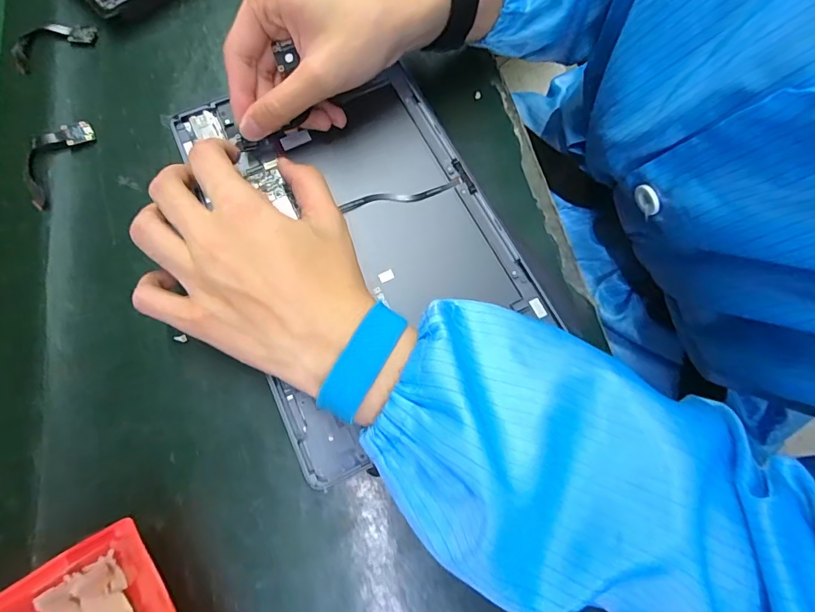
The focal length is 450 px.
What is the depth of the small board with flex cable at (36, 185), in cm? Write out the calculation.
Edge pixels: (88, 122), (31, 201)
Physical size ≈ 7.2 cm
Size in the image = sqrt((88 - 31)^2 + (201 - 122)^2) = 97 px
Distance from the camera = focal length * physical size / size in the image = 450 * 7.2 / 97 = 33.4 cm
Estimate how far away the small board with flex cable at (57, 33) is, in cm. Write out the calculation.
Edge pixels: (14, 62), (96, 28)
Physical size ≈ 7.3 cm
Size in the image = sqrt((96 - 14)^2 + (62 - 28)^2) = 89 px
Distance from the camera = focal length * physical size / size in the image = 450 * 7.3 / 89 = 36.9 cm
